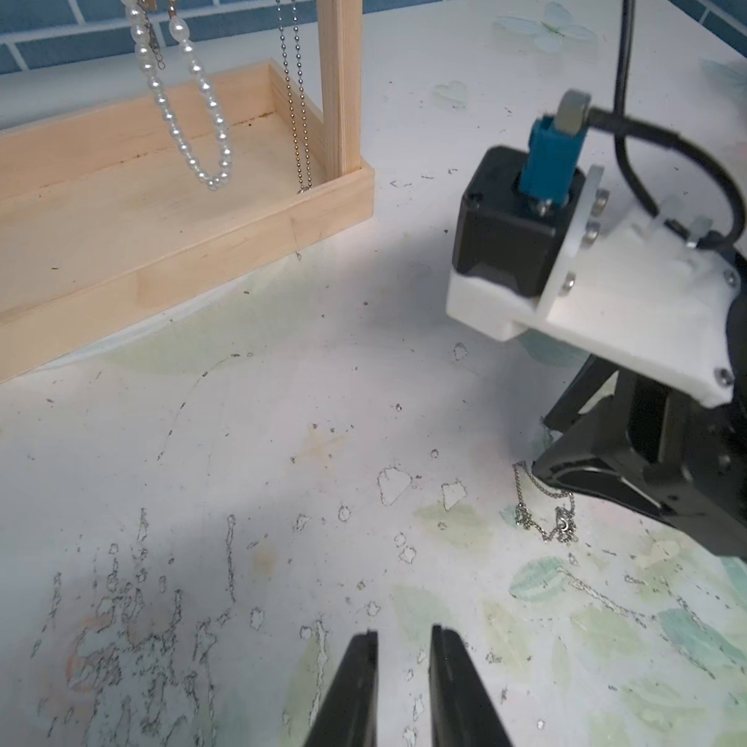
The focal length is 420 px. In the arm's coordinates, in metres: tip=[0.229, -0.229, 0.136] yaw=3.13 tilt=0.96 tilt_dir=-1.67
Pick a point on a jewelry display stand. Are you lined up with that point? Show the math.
Jewelry display stand: pixel (8, 244)
Spot straight below the gripper: (372, 637)
Error right in the image ~ -0.250 m
Error up in the image ~ 0.217 m
Image right, in the arm's axes = (cos(yaw), sin(yaw)) = (cos(3.13), sin(3.13)) = (-1.000, 0.012)
Image up, in the arm's axes = (-sin(yaw), cos(yaw)) = (-0.012, -1.000)
Move = error right * image right + error up * image up = -0.250 * (-1.000, 0.012) + 0.217 * (-0.012, -1.000) = (0.247, -0.220) m
Goal = tip + move = (0.229, -0.229) + (0.247, -0.220) = (0.476, -0.449) m
Distance to move = sqrt(0.247**2 + (-0.220)**2) = 0.331 m
Lined up (within 0.02 m)? 0.331 >= 0.02, so no
